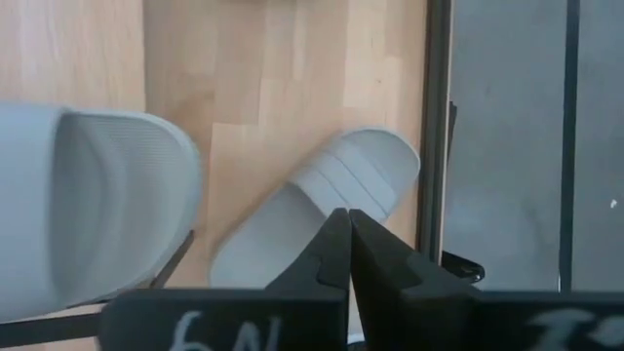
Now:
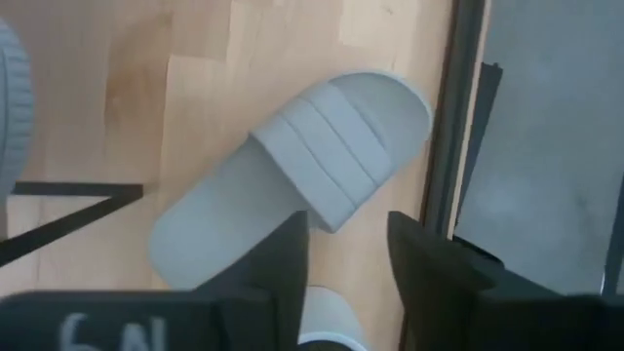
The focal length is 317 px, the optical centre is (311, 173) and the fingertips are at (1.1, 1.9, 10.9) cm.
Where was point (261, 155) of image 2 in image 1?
[298, 197]
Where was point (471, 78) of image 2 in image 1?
[444, 127]
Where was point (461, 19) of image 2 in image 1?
[432, 86]
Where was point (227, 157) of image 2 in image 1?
[269, 200]
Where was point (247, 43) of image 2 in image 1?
[274, 110]
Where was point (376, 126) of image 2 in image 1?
[380, 170]
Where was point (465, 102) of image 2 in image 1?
[442, 147]
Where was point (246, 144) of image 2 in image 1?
[284, 190]
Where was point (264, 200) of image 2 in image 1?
[300, 232]
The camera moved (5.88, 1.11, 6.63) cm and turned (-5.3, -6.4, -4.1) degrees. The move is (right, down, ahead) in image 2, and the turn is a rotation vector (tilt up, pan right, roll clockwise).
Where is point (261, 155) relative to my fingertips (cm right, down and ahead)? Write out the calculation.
Same point in image 1: (298, 197)
Lens distortion: small
Corrected for the turn = (298, 197) rotated by (5.3, 6.4, 4.1) degrees = (333, 168)
Parallax in x = 333 - 261 = 72 px
Pixels from centre = 333 - 311 = 22 px
Depth = (focal length × move right - pixels from centre × move ahead) / parallax = (317 × 5.88 - 22 × 6.63) / 72 = (1863.96 - 145.86) / 72 = 1718.1 / 72 = 23.9 cm
Right of the camera = (x - centre x) × depth / focal length = (261 - 311) × 23.9 / 317 = -3.8 cm
Down from the camera = (y - centre y) × depth / focal length = (155 - 173) × 23.9 / 317 = -1.4 cm
Offset = (right, down, depth) - fingertips = (-3.8, -1.4, 23.9) - (1.1, 1.9, 10.9) = (-4.9, -3.3, 13.0) cm
Between the fingers? no
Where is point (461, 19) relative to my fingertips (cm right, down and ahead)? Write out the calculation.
Same point in image 1: (432, 86)
Lens distortion: small
Corrected for the turn = (432, 86) rotated by (5.3, 6.4, 4.1) degrees = (487, 59)
Parallax in y = 59 - 19 = 40 px
Pixels from centre = 59 - 173 = -114 px
Depth = (focal length × move down - pixels from centre × move ahead) / parallax = (317 × 1.11 - (-114) × 6.63) / 40 = (351.87 - (-755.82)) / 40 = 1107.69 / 40 = 27.7 cm
Right of the camera ≈ 13.4 cm
Down from the camera ≈ -13.6 cm
Offset = (right, down, depth) - fingertips = (13.4, -13.6, 27.7) - (1.1, 1.9, 10.9) = (12.3, -15.5, 16.8) cm
Between the fingers? no
